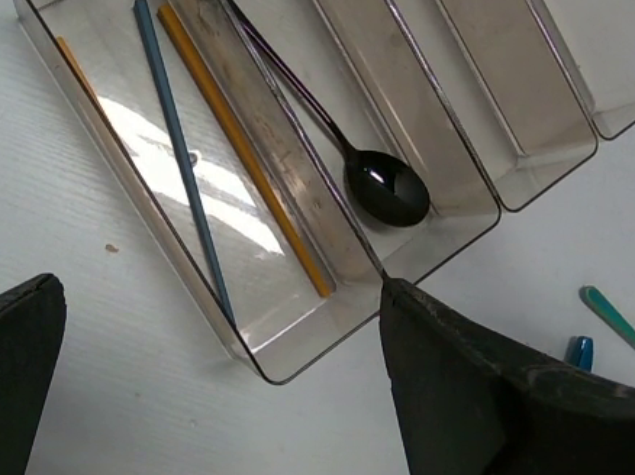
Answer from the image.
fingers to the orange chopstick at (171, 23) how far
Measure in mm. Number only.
212
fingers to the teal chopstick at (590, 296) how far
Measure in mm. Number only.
341
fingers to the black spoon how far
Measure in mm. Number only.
204
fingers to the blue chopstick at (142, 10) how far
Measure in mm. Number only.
214
